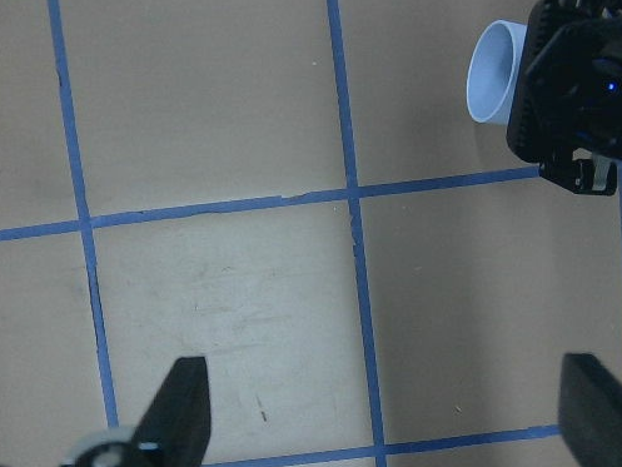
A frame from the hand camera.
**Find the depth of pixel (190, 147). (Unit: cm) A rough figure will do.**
51 cm

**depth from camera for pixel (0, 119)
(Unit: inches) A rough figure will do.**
20 in

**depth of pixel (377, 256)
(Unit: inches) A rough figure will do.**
20 in

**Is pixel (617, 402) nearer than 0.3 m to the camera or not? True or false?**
True

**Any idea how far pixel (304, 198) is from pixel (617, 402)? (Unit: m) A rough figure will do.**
0.41 m

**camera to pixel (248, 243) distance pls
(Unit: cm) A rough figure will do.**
51 cm

